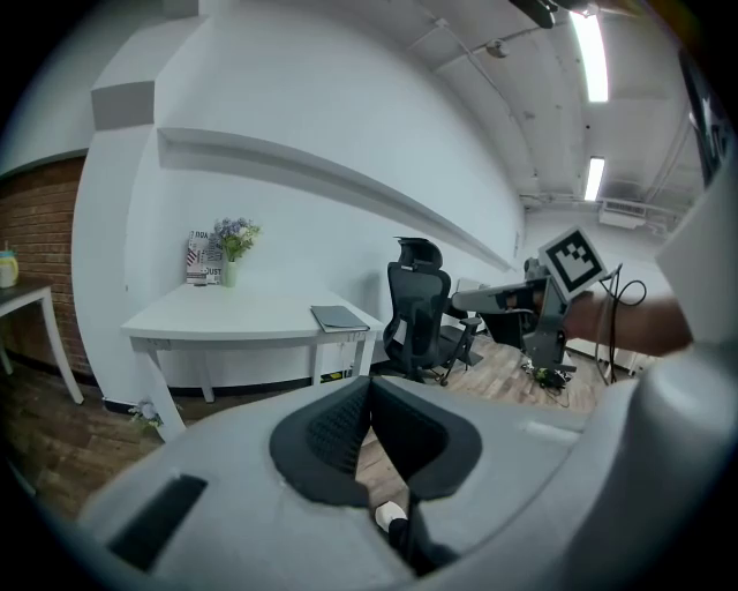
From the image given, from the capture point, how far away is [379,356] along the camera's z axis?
1.538 meters

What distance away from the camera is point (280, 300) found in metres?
0.704

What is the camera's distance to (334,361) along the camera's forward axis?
1287mm

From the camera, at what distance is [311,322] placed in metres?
0.537

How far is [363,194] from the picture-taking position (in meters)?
1.102

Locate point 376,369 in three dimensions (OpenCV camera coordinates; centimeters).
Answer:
(6.5, 71.6, 154.0)

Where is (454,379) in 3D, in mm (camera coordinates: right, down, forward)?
(854, 862, 1536)

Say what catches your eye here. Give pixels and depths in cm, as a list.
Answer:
- notebook (340, 318): 59.2 cm

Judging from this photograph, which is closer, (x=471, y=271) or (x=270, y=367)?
(x=270, y=367)

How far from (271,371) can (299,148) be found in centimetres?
131.9

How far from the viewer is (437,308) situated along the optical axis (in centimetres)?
94.4

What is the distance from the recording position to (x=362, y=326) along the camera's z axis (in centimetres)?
55.2

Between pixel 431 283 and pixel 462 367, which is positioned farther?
pixel 462 367

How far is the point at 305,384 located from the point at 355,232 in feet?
3.837

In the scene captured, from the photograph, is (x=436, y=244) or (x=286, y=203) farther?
(x=436, y=244)

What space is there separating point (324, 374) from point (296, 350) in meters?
0.334

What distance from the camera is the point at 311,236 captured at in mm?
985

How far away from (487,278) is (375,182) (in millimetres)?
2563
